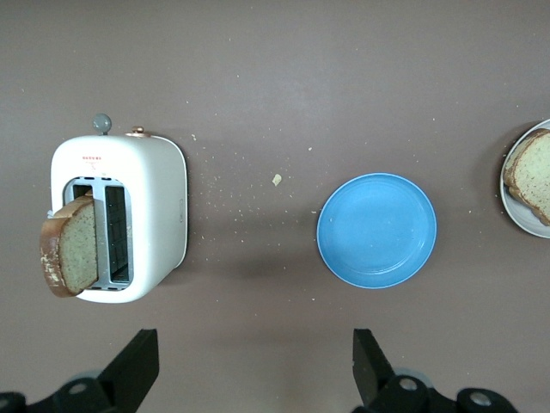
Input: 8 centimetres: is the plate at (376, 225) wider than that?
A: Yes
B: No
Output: A
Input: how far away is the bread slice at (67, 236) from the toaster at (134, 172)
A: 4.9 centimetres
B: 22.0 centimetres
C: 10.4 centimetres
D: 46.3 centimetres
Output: C
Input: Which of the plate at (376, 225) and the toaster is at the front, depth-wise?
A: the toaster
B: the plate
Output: A
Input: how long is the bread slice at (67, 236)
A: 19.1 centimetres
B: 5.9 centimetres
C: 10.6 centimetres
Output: C
